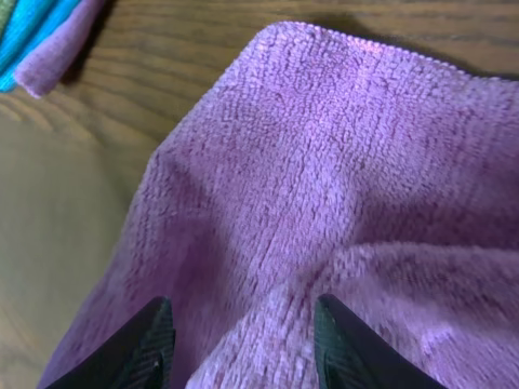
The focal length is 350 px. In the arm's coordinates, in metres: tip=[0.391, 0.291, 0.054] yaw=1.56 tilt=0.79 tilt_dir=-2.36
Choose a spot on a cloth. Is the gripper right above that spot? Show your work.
Cloth: pixel (43, 66)
Where the gripper would land: (302, 298)
Error right in the picture ≈ -0.192 m
Error up in the picture ≈ 0.137 m
Picture right, in the arm's axes = (cos(yaw), sin(yaw)) = (cos(1.56), sin(1.56)) = (0.011, 1.000)
Picture up, in the arm's axes = (-sin(yaw), cos(yaw)) = (-1.000, 0.011)
Move = error right × picture right + error up × picture up = -0.192 × (0.011, 1.000) + 0.137 × (-1.000, 0.011) = (-0.139, -0.190) m
Goal = tip + move = (0.391, 0.291) + (-0.139, -0.190) = (0.252, 0.101) m
Length of the move = √((-0.139)² + (-0.190)²) = 0.235 m
Lined up (within 0.02 m)? 0.235 ≥ 0.02, so no
